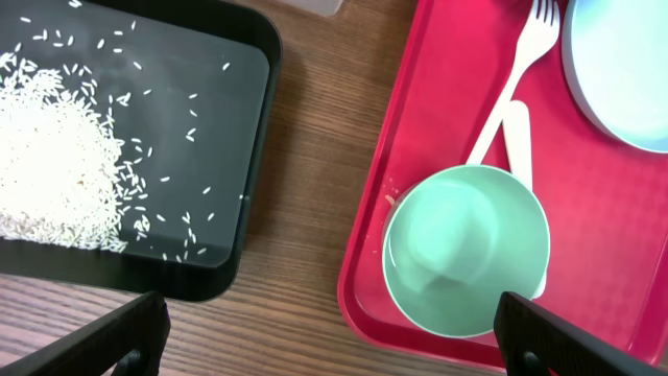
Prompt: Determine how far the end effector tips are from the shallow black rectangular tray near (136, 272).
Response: roughly 193 mm

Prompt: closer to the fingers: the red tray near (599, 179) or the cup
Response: the cup

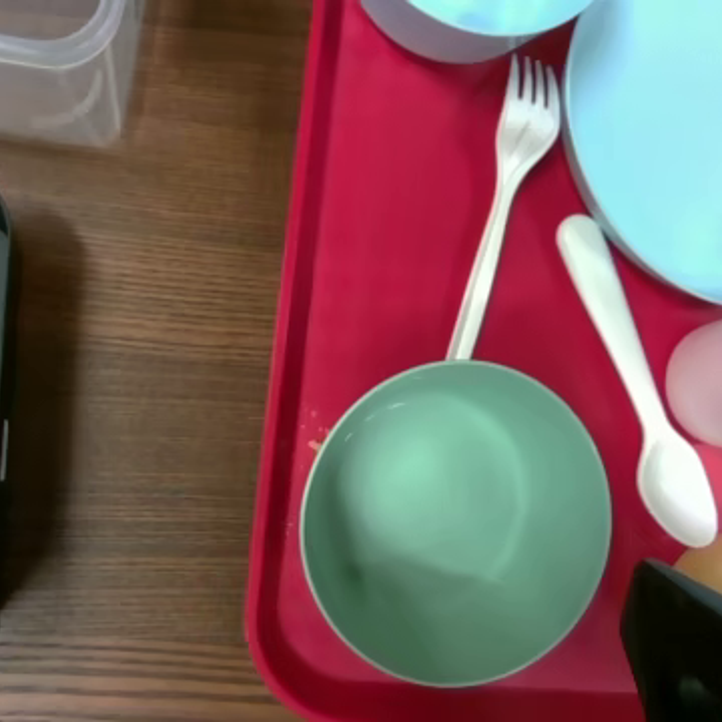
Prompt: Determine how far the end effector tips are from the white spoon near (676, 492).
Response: roughly 260 mm

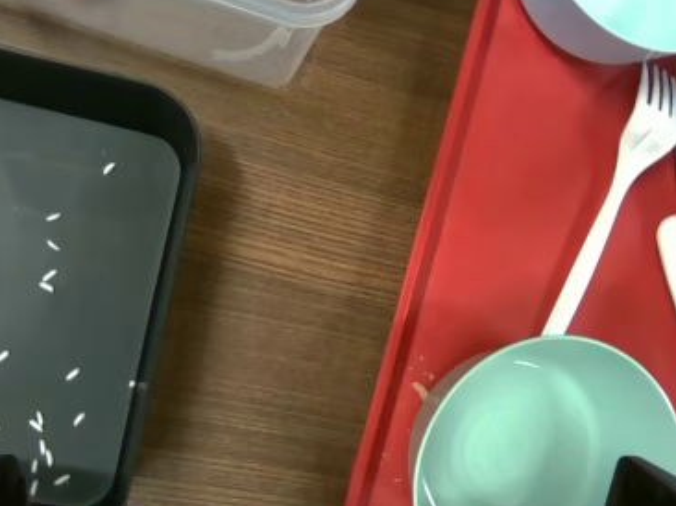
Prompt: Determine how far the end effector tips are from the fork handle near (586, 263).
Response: roughly 235 mm

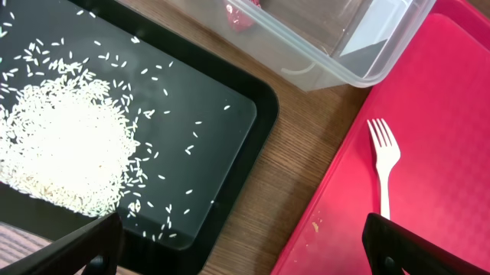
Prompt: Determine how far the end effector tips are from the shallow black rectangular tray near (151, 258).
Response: roughly 167 mm

